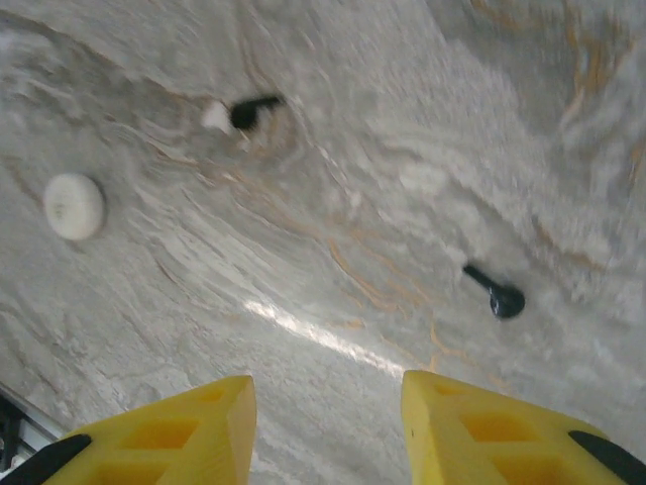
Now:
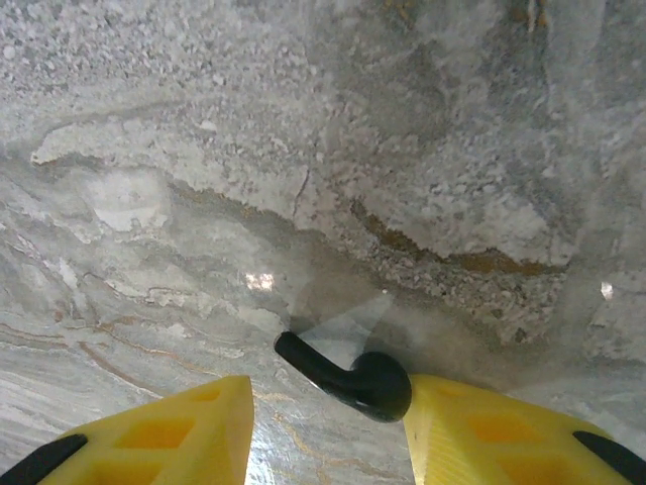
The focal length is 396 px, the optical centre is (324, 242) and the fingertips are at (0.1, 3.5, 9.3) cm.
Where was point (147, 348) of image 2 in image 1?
[373, 252]
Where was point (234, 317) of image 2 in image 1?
[442, 250]
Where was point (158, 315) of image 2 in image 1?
[395, 237]
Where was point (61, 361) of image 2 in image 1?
[304, 246]
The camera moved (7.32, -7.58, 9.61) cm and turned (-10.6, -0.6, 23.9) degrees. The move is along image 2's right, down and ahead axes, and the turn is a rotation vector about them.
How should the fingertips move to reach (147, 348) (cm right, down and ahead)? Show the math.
In image 1: (373, 252)
Lens distortion: small
Without the rotation = (373, 252) rotated by (10.6, 0.6, -23.9) degrees = (363, 158)
Shift in x = 363 - 147 = 216 px
Pixels from centre = 363 - 324 = 39 px
Depth = (focal length * move right - pixels from centre * move ahead) / shift = (396 * 7.32 - 39 * 9.61) / 216 = (2898.72 - 374.79) / 216 = 2523.93 / 216 = 11.7 cm
Right of the camera = (x - centre x) * depth / focal length = (147 - 324) * 11.7 / 396 = -5.2 cm
Down from the camera = (y - centre y) * depth / focal length = (348 - 242) * 11.7 / 396 = 3.1 cm
From the fingertips = (right, down, depth) - fingertips = (-5.2, 3.1, 11.7) - (0.1, 3.5, 9.3) = (-5.3, -0.4, 2.4) cm
Would closing now pinch that exact spot? no
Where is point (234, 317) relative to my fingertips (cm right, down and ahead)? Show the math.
In image 1: (442, 250)
Lens distortion: small
Without the rotation = (442, 250) rotated by (10.6, 0.6, -23.9) degrees = (427, 127)
Shift in x = 427 - 234 = 193 px
Pixels from centre = 427 - 324 = 103 px
Depth = (focal length * move right - pixels from centre * move ahead) / shift = (396 * 7.32 - 103 * 9.61) / 193 = (2898.72 - 989.83) / 193 = 1908.89 / 193 = 9.9 cm
Right of the camera = (x - centre x) * depth / focal length = (234 - 324) * 9.9 / 396 = -2.2 cm
Down from the camera = (y - centre y) * depth / focal length = (317 - 242) * 9.9 / 396 = 1.9 cm
From the fingertips = (right, down, depth) - fingertips = (-2.2, 1.9, 9.9) - (0.1, 3.5, 9.3) = (-2.3, -1.6, 0.6) cm
Would closing now pinch that exact spot? maybe
